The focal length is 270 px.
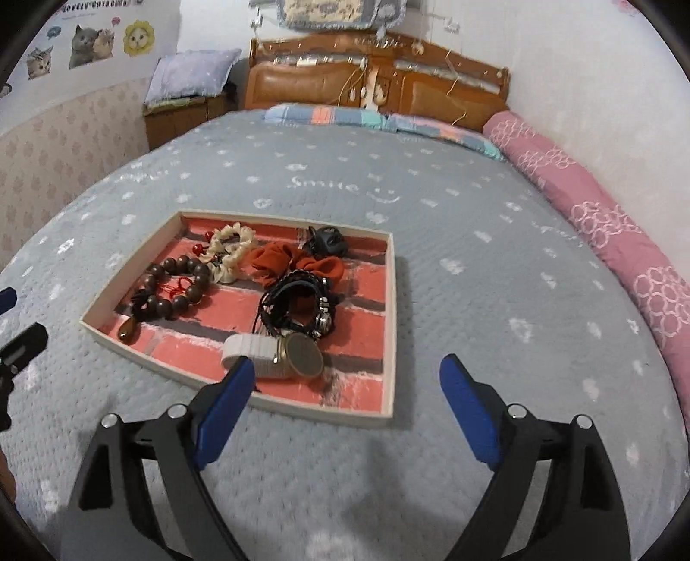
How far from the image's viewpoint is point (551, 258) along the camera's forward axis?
433mm

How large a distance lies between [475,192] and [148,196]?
0.83m

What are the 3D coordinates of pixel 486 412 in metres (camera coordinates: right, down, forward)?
(0.046, 0.042, 0.071)

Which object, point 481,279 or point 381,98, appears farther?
point 381,98

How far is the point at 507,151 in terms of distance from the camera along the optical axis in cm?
109.7

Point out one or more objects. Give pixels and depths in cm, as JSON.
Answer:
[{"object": "rust scrunchie", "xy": [298, 261], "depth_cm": 28.5}, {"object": "watch", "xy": [298, 355], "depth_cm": 20.8}]

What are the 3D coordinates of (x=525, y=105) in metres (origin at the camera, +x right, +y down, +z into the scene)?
(1.134, -1.124, 1.103)

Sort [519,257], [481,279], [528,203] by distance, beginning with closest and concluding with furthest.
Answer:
[481,279], [519,257], [528,203]

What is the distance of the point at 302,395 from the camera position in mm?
210

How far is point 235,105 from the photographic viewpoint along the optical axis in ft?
4.80

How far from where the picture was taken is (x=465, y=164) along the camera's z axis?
879 millimetres

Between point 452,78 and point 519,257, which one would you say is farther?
point 452,78

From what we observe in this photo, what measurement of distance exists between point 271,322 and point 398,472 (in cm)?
17.1

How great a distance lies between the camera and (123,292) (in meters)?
0.25

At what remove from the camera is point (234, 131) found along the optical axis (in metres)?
0.94

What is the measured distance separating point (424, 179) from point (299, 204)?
383mm

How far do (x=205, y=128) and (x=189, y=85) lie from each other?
2.001ft

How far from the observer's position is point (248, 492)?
0.14 metres
